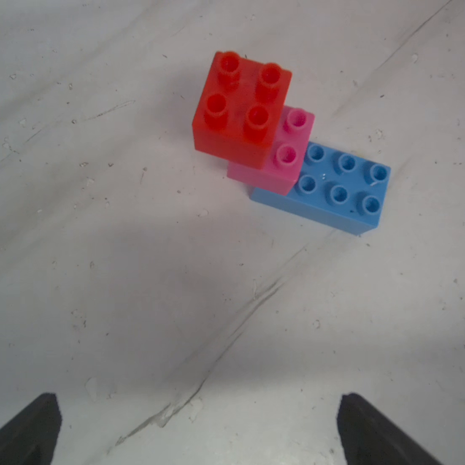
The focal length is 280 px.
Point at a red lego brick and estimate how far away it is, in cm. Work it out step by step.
Location: (235, 123)
Endpoints: (202, 95), (280, 121)
Span in pixels = √((280 − 202)² + (121 − 95)²) = 82 px
Real span ≈ 3.1 cm
Distance from the camera = focal length × real span ÷ span in pixels = 280 × 3.1 ÷ 82 = 10.6 cm
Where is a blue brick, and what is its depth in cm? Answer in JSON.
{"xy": [336, 194], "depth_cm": 14.3}
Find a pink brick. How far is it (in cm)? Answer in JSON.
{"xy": [274, 176], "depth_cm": 12.6}
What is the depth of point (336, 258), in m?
0.158
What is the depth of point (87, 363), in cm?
15.2
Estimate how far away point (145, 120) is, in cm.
17.0
